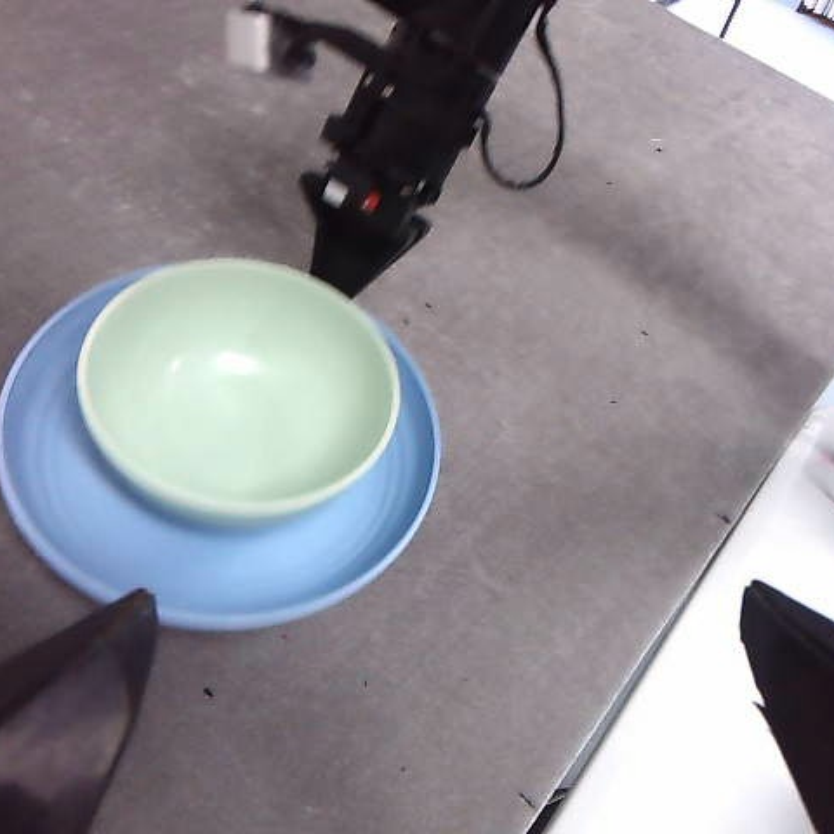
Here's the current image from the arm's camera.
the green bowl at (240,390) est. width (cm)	15.5
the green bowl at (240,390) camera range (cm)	43.6
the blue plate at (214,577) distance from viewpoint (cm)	38.6
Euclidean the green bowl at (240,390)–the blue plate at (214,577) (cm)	10.6
